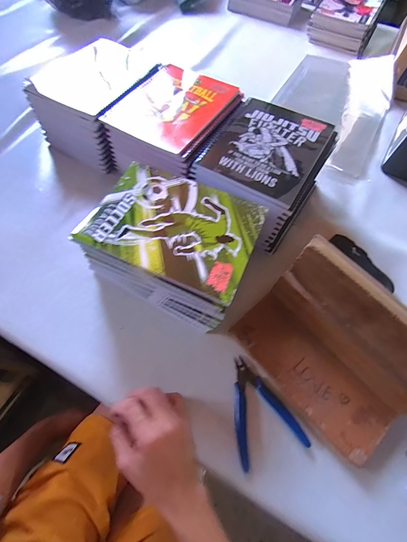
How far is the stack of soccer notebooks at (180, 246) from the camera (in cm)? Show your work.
Edge pixels: (74, 228), (231, 303)
Physical size across the view: about 24.4 cm
Size in pixels = sqrt((231 - 74)^2 + (303 - 228)^2) = 174 px
Focal length: about 280 px
Depth = focal length * physical size / size in pixels = 280 * 24.4 / 174 = 39.3 cm
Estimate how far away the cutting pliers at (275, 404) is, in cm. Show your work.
Edge pixels: (239, 357), (247, 472)
Physical size across the view: about 14.7 cm
Size in pixels = sqrt((247 - 239)^2 + (472 - 357)^2) = 115 px
Depth = focal length * physical size / size in pixels = 280 * 14.7 / 115 = 35.8 cm
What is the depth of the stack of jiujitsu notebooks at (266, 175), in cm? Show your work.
Edge pixels: (334, 126), (257, 246)
Physical size across the view: about 24.0 cm
Size in pixels = sqrt((334 - 257)^2 + (246 - 126)^2) = 143 px
Depth = focal length * physical size / size in pixels = 280 * 24.0 / 143 = 47.0 cm
